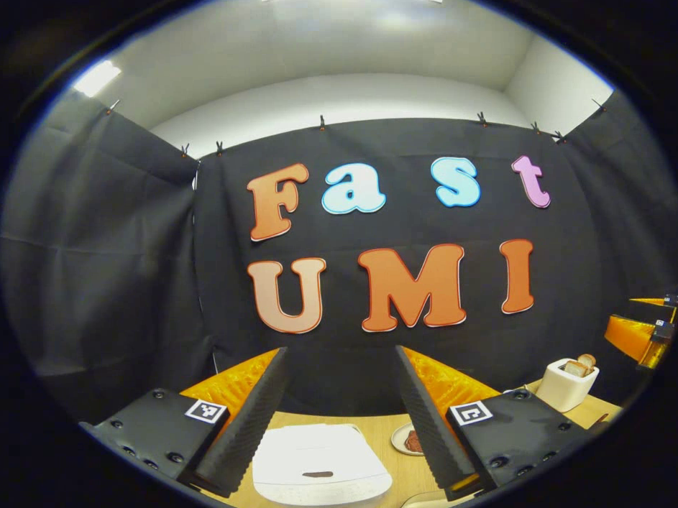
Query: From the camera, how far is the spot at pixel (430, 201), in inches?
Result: That's 29.5 inches.
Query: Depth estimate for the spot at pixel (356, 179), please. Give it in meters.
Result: It's 0.837 meters away.
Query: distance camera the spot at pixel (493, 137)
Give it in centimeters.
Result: About 71.3 centimeters.
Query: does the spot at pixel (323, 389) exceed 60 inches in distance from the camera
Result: No.
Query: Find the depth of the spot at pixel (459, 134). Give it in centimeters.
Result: Around 75.7 centimeters.
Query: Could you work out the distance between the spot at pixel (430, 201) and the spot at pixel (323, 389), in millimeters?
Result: Straight line: 905 millimeters.
